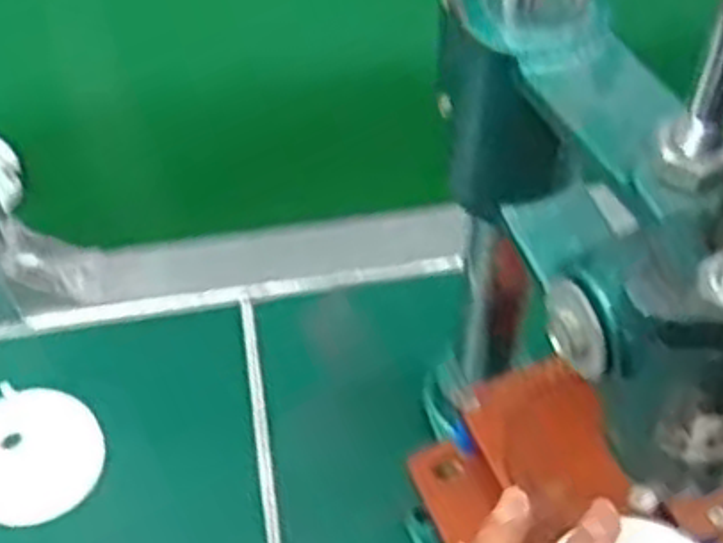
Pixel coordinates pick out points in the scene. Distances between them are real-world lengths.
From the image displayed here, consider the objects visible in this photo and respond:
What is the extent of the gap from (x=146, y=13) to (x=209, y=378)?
51.9cm

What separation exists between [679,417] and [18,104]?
34.10 inches

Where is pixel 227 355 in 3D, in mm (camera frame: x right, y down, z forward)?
(-65, 41, 548)

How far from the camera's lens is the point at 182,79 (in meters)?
1.005

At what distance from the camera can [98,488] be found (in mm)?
513

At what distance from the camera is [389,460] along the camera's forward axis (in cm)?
50.1

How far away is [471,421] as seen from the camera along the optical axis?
414 millimetres

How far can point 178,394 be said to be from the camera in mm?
537

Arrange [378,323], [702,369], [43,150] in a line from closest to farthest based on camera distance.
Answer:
[702,369], [378,323], [43,150]

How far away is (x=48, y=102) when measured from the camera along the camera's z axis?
1.029 meters

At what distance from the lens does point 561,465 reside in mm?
403

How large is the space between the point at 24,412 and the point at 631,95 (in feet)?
1.145

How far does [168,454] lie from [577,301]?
0.934 ft

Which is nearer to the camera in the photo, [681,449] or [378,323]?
[681,449]

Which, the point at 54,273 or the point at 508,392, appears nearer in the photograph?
the point at 508,392

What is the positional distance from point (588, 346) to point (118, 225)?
86.8cm

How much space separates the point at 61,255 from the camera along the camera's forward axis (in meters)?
0.571

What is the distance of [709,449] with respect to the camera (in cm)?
28.5

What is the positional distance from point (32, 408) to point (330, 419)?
0.139m

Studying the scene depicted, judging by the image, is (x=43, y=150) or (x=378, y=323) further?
(x=43, y=150)

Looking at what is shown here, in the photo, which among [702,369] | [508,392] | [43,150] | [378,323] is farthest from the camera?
[43,150]

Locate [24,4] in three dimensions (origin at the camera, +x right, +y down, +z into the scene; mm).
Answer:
(-289, -230, 972)

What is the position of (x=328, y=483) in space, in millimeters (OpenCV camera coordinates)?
(-14, 95, 501)
